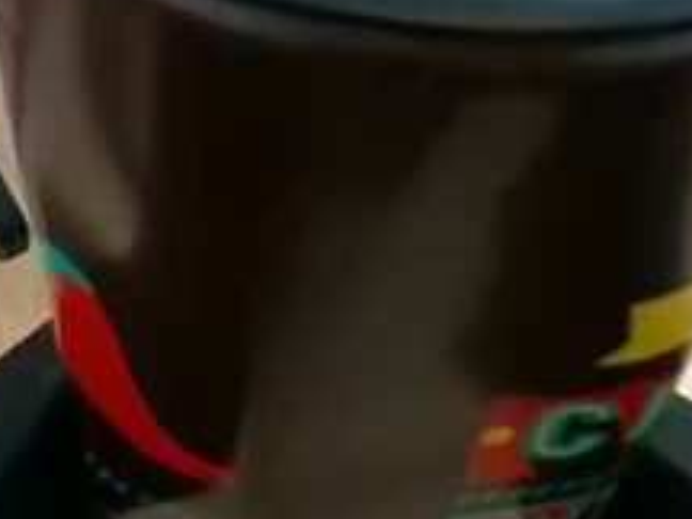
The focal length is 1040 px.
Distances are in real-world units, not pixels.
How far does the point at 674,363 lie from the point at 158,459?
0.036 m

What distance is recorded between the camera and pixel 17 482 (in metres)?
0.071

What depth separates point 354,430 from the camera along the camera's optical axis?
6.6 cm

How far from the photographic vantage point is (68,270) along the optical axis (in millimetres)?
67

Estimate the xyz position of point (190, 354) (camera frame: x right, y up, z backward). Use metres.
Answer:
(-0.010, -0.006, -0.065)

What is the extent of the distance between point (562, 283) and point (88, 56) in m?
0.029

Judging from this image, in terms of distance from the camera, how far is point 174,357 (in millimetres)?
66

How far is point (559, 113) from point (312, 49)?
0.48 inches

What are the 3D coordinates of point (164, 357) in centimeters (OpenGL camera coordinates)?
(-1.2, -0.6, -6.6)

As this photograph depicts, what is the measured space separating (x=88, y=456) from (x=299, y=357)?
0.030 metres

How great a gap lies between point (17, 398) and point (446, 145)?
0.153 ft

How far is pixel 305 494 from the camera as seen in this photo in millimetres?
71

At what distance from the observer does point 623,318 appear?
0.207 feet

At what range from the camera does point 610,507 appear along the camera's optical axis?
8.7 cm

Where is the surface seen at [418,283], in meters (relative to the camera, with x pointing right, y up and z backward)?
(0.004, -0.001, -0.058)

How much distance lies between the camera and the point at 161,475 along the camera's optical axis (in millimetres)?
74

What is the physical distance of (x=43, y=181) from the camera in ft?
0.209
